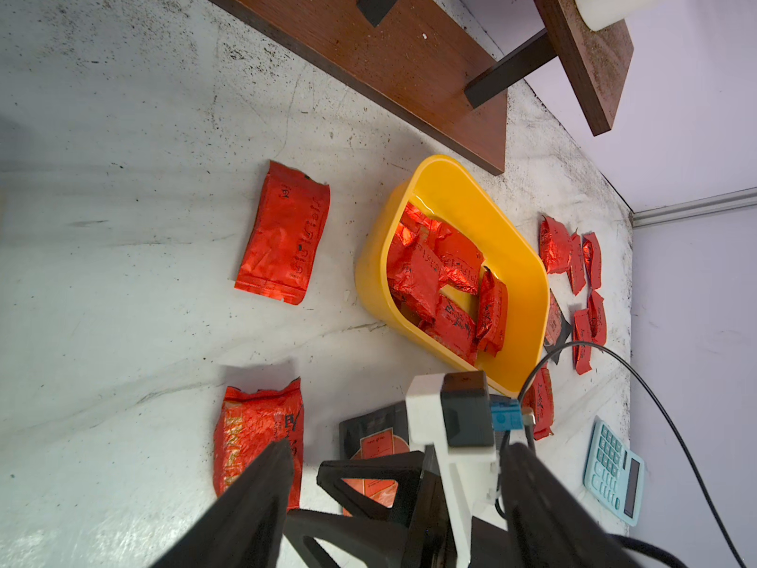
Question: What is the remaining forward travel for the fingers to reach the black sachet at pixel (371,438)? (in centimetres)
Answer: about 14.2 cm

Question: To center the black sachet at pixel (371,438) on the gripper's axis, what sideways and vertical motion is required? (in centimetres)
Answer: left: 2.7 cm, then down: 17.1 cm

